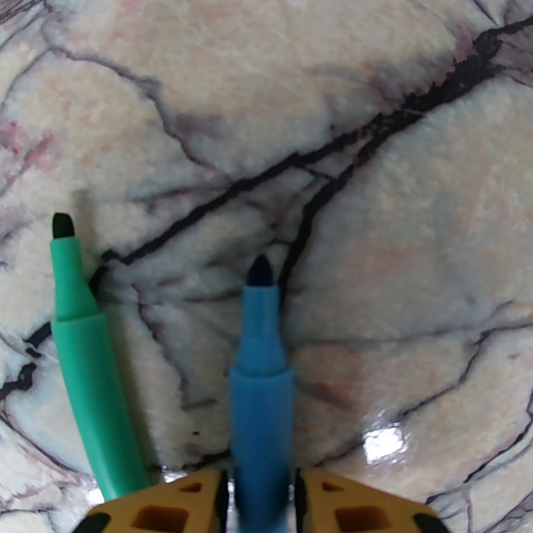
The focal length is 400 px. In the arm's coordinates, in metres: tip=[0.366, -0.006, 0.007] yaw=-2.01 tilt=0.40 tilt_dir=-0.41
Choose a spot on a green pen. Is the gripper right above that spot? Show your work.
Green pen: pixel (85, 354)
Spot straight below the gripper: (273, 454)
Error right in the picture: about -0.045 m
Error up in the picture: about 0.027 m
Picture right, in the arm's axes = (cos(yaw), sin(yaw)) = (cos(-2.01), sin(-2.01)) = (-0.425, -0.905)
Picture up, in the arm's axes = (-sin(yaw), cos(yaw)) = (0.905, -0.425)
Move = error right * picture right + error up * picture up = -0.045 * (-0.425, -0.905) + 0.027 * (0.905, -0.425) = (0.044, 0.029) m
New position = tip + move = (0.366, -0.006) + (0.044, 0.029) = (0.410, 0.023) m
Distance to move = sqrt(0.044^2 + 0.029^2) = 0.053 m
Lined up (within 0.02 m)? 0.053 >= 0.02, so no
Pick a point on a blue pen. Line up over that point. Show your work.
Blue pen: pixel (260, 389)
Spot straight below the gripper: (273, 454)
Error right in the picture: about -0.003 m
Error up in the picture: about 0.024 m
Picture right, in the arm's axes = (cos(yaw), sin(yaw)) = (cos(-2.01), sin(-2.01)) = (-0.425, -0.905)
Picture up, in the arm's axes = (-sin(yaw), cos(yaw)) = (0.905, -0.425)
Move = error right * picture right + error up * picture up = -0.003 * (-0.425, -0.905) + 0.024 * (0.905, -0.425) = (0.023, -0.007) m
New position = tip + move = (0.366, -0.006) + (0.023, -0.007) = (0.389, -0.013) m
Distance to move = sqrt(0.023^2 + (-0.007)^2) = 0.024 m
Lined up to begin with (within 0.02 m)? 0.024 >= 0.02, so no
